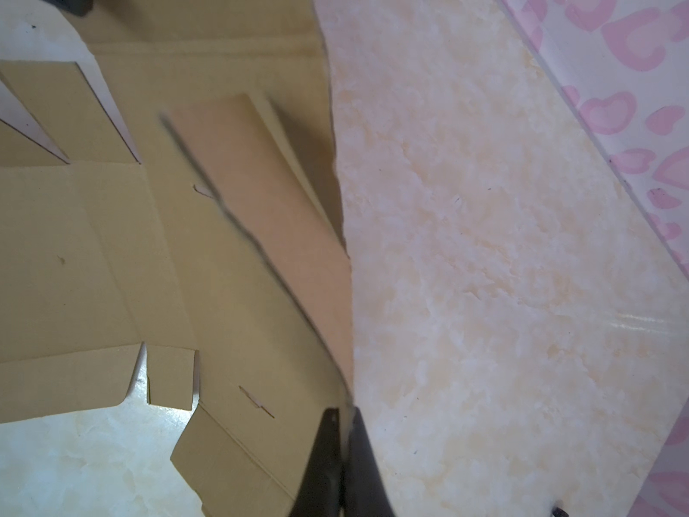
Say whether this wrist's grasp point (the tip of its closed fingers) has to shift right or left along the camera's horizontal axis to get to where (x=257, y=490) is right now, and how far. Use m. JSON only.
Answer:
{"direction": "left", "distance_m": 0.061}

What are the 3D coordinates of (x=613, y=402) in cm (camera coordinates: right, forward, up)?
(37.0, 40.3, -18.5)

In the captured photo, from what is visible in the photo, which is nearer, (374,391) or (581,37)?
(374,391)

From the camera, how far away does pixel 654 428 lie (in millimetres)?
422

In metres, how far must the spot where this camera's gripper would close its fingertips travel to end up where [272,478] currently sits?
0.16

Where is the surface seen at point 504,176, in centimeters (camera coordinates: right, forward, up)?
(20.0, 36.6, 9.5)

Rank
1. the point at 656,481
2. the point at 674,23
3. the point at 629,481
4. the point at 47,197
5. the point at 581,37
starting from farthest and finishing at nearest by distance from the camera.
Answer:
the point at 656,481
the point at 629,481
the point at 581,37
the point at 674,23
the point at 47,197

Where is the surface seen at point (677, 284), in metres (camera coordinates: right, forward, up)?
(0.501, 0.445, -0.036)

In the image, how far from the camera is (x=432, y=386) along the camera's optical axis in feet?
1.08

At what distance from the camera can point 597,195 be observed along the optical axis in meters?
0.41

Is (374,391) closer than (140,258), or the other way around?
(140,258)

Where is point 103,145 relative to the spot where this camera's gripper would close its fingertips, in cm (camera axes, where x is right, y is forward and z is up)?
(-16.8, 10.9, 12.6)

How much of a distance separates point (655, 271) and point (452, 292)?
0.34 meters

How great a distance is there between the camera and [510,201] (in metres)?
0.37

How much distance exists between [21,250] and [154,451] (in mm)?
186

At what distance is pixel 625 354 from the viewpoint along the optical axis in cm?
41.1

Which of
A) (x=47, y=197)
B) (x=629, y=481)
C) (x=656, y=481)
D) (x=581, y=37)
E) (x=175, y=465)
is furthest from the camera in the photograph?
(x=656, y=481)

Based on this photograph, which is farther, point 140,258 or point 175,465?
point 175,465

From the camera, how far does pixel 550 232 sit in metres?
0.38

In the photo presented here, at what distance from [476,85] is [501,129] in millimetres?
59

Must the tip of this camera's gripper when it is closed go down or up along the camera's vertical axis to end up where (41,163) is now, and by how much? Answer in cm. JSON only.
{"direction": "up", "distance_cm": 11.7}

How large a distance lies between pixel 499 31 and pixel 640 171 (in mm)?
279

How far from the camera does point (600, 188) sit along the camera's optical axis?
0.41 metres

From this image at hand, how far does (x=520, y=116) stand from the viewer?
0.38 meters

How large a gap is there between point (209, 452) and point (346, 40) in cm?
39.6

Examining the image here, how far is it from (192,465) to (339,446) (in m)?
0.24

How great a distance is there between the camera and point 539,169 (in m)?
0.38
